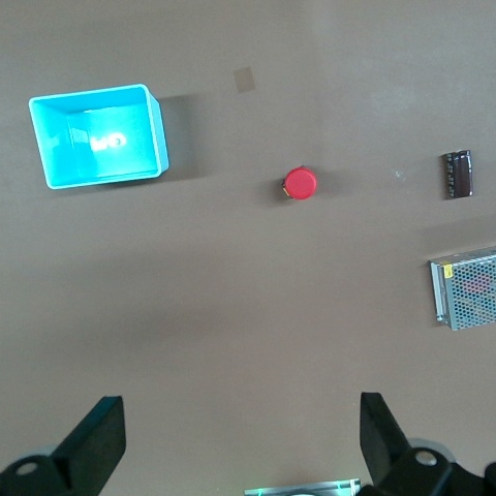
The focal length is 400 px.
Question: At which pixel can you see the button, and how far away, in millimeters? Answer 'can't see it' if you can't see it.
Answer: (300, 184), 489 mm

